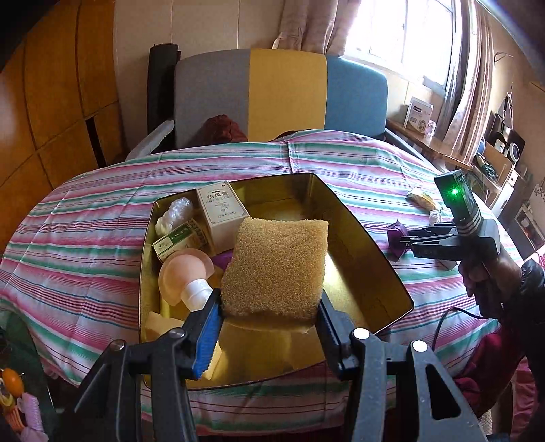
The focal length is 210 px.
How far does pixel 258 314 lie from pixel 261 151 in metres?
0.495

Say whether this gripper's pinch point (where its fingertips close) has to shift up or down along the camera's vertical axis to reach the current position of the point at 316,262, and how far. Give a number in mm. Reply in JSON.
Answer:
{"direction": "up", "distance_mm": 22}

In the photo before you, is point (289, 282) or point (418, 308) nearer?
point (289, 282)

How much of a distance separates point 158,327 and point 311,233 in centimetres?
13.8

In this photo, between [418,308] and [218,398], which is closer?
[218,398]

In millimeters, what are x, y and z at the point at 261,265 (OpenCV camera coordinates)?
(-3, 15, 109)

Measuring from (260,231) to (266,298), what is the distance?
0.039 meters

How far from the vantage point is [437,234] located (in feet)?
0.832

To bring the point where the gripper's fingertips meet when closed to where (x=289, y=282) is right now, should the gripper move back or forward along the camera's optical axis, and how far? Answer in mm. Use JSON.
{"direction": "back", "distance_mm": 27}

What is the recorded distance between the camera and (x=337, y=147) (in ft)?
1.708

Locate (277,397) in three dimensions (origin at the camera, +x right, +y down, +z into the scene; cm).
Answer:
(1.0, 16.2, 16.5)

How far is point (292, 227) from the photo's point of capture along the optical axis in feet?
0.398

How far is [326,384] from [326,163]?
485 mm

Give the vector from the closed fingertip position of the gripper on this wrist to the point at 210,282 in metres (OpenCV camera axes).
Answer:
(-0.071, 0.022, 0.118)

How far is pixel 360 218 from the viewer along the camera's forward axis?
359 mm

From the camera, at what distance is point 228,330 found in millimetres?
216

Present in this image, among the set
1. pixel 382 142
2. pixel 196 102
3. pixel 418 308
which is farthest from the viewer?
pixel 196 102

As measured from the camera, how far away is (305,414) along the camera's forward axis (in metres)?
0.154

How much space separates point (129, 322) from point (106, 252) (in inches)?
5.99

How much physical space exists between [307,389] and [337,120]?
109.5cm

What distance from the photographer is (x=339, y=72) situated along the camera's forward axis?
30.11 inches

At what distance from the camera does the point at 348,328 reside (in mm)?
76

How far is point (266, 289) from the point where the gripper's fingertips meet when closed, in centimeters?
2.8

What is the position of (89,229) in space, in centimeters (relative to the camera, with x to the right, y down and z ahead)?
(-37.0, -1.6, 31.8)

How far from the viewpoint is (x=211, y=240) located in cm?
26.7

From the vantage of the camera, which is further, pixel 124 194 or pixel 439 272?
pixel 124 194

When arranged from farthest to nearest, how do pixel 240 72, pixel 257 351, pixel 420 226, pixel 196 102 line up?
pixel 196 102 > pixel 240 72 > pixel 420 226 > pixel 257 351
